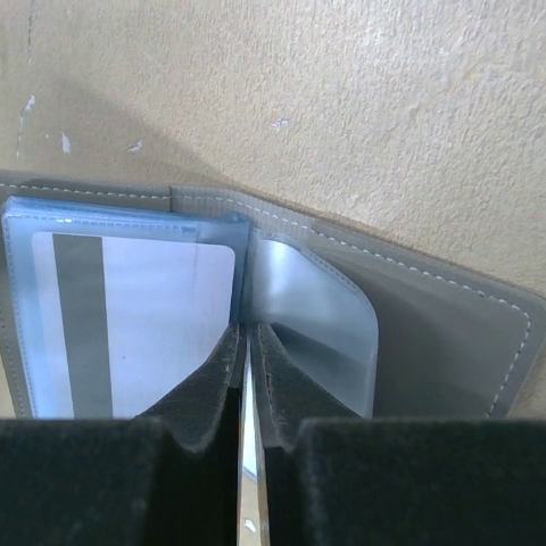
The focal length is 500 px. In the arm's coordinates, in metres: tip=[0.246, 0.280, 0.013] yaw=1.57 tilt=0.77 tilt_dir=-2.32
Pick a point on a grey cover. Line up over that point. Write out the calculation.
Grey cover: pixel (463, 324)
Spot straight below the gripper: (259, 324)
Error right in the image ≈ 0.058 m
Error up in the image ≈ 0.018 m
Image right, in the arm's axes = (cos(yaw), sin(yaw)) = (cos(1.57), sin(1.57)) = (0.001, 1.000)
Image up, in the arm's axes = (-sin(yaw), cos(yaw)) = (-1.000, 0.001)
Move = error right × image right + error up × image up = 0.058 × (0.001, 1.000) + 0.018 × (-1.000, 0.001) = (-0.018, 0.058) m
Goal = tip + move = (0.246, 0.280) + (-0.018, 0.058) = (0.228, 0.338) m
Distance to move = √((-0.018)² + 0.058²) = 0.061 m
Lined up already (within 0.02 m)? 0.061 ≥ 0.02, so no
